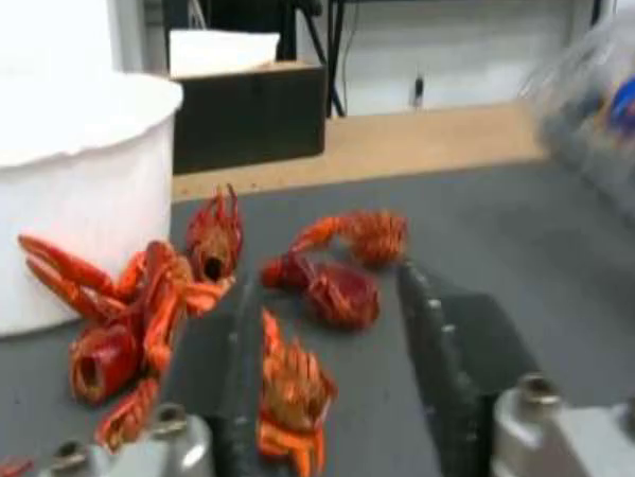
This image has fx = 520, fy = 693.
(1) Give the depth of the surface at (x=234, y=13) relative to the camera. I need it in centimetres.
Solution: Approximately 254.5 cm.
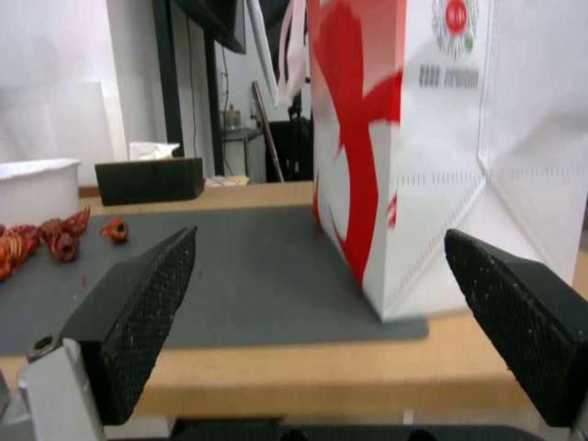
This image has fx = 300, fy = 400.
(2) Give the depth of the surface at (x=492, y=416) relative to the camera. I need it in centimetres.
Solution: Approximately 20.3 cm.
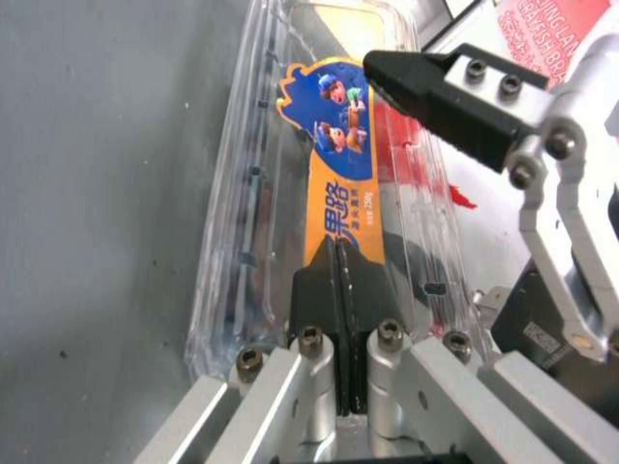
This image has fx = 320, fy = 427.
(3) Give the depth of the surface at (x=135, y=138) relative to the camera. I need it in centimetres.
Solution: Approximately 13.2 cm.
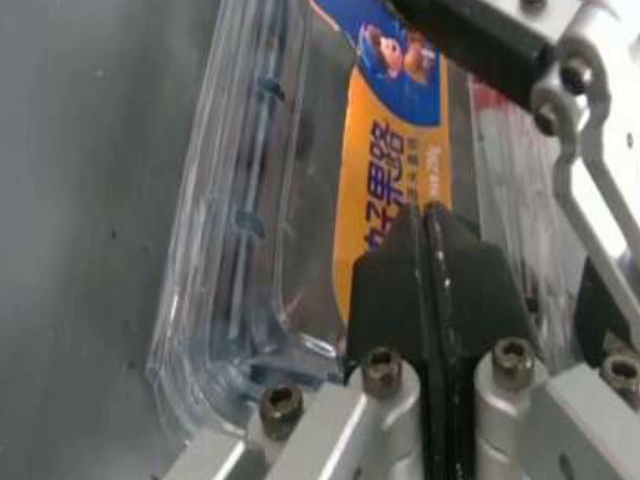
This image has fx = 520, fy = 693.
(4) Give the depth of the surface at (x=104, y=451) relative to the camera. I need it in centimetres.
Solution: Approximately 11.8 cm.
